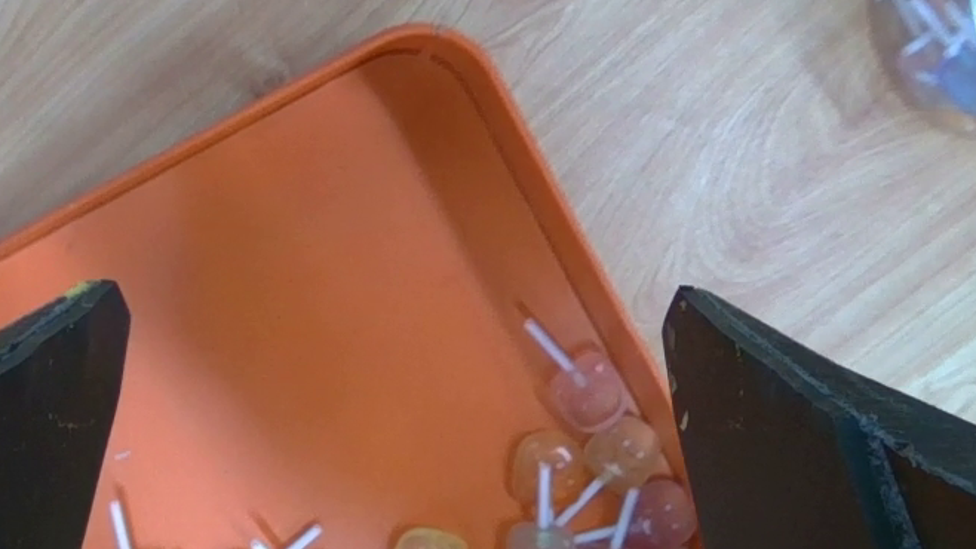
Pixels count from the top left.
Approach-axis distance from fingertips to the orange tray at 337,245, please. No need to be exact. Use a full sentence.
The orange tray at 337,245 lies ahead of the gripper tips, along the gripper axis, by 9 cm.
